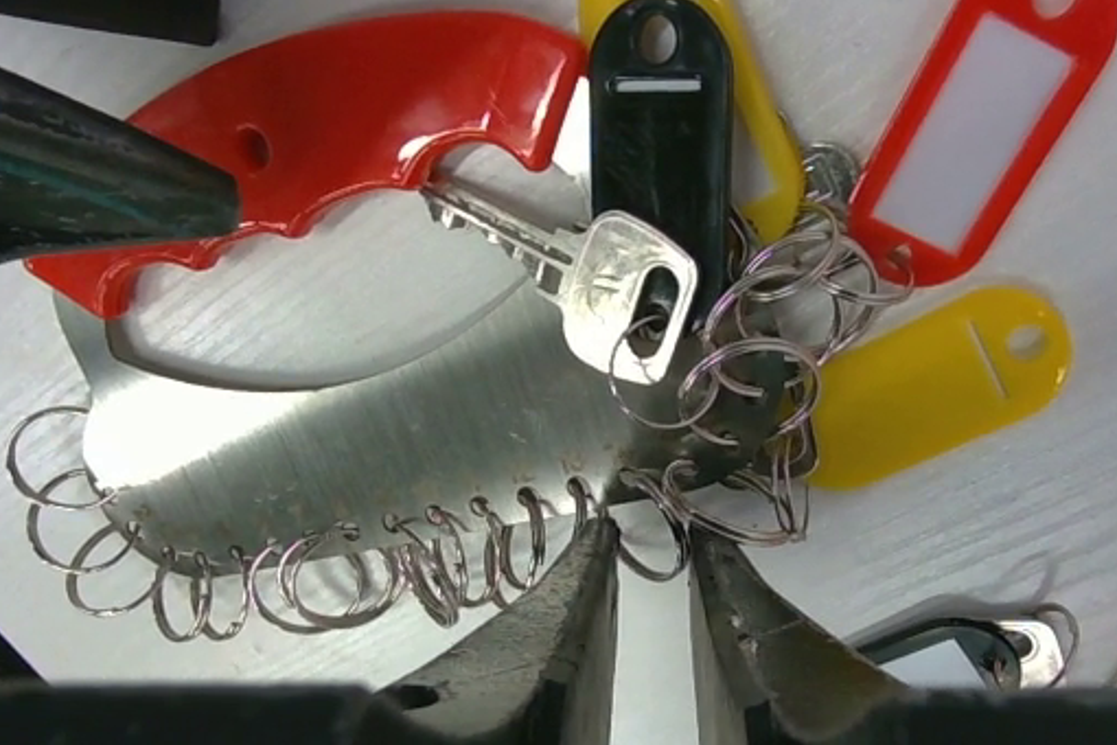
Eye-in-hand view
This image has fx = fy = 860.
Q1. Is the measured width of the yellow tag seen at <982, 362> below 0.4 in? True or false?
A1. False

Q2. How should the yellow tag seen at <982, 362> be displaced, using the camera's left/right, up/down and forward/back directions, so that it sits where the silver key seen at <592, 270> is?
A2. 2.4 in left, 0.6 in up, 0.0 in forward

